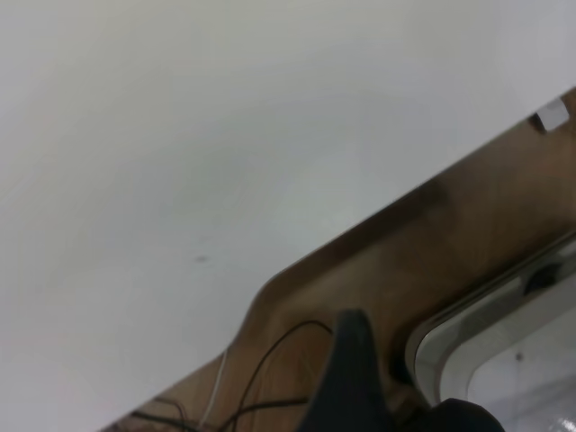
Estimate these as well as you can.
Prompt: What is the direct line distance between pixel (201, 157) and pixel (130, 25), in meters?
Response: around 0.09 m

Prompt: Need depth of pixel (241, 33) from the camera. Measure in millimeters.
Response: around 339 mm

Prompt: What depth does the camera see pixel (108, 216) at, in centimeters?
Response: around 32 cm

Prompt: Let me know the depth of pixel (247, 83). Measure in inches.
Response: around 13 in

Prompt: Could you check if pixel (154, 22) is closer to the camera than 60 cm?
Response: yes

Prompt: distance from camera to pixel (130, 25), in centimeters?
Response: around 34 cm

